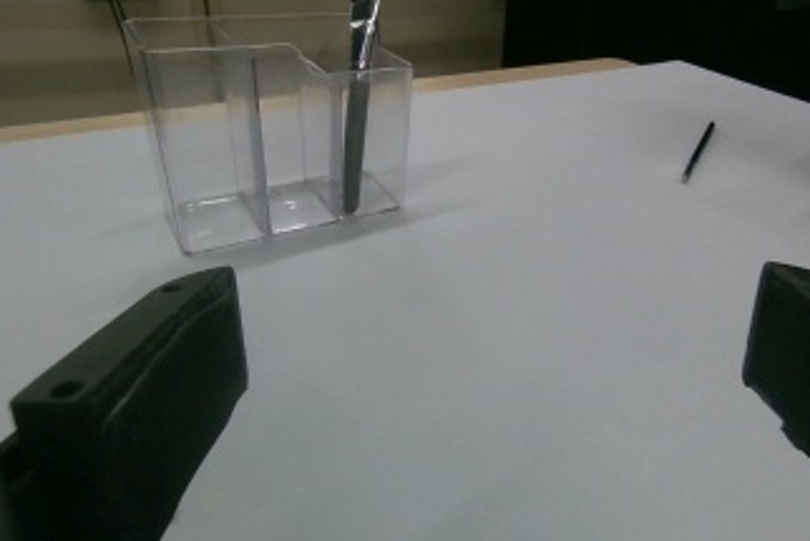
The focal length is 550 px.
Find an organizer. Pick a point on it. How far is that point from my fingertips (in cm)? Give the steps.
Where the fingertips would meet: pixel (491, 282), depth: about 11.2 cm
Organizer: pixel (245, 79), depth: about 23.8 cm
Forward = object depth - fingertip depth = 23.8 - 11.2 = 12.6 cm
Right of the fingertips: about -9.6 cm
Down from the fingertips: about -8.2 cm
Straight-line distance = sqrt(forward^2 + right^2 + down^2) = sqrt(12.6^2 + (-9.6)^2 + (-8.2)^2) = 17.8 cm
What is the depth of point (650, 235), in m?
0.328
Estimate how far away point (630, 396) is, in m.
0.219
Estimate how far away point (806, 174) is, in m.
0.428
